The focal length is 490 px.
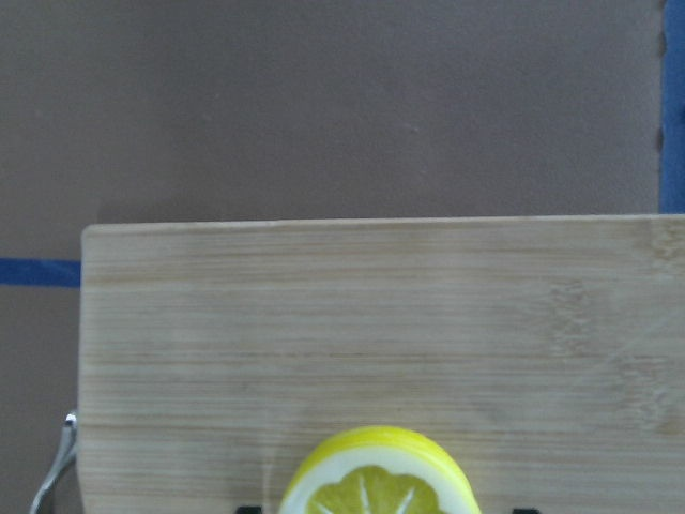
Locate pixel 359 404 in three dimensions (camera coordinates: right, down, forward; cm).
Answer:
(0.5, 4.7, 15.5)

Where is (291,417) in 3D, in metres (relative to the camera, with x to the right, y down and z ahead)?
(-0.017, 0.051, 0.157)

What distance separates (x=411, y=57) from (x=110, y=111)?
114mm

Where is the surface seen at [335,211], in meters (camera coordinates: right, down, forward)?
(-0.003, -0.016, 0.178)

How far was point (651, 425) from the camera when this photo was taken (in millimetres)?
148

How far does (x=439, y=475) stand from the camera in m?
0.136

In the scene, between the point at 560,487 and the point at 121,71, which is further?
the point at 121,71

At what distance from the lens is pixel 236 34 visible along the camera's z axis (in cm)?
18.5

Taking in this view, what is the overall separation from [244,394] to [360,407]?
0.122 feet

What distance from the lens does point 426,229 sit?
15.7cm

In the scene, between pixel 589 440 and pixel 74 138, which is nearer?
pixel 589 440

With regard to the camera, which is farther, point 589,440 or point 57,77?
point 57,77

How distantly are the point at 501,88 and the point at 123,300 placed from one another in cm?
14.9

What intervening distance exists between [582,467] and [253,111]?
0.161 metres

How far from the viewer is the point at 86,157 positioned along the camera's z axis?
0.616 ft

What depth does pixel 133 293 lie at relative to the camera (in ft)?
0.536

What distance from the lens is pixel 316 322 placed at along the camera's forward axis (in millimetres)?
158

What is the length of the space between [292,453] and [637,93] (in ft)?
0.550

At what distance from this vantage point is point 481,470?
152 millimetres

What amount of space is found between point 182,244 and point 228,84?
0.065 meters

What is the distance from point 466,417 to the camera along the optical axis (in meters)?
0.153
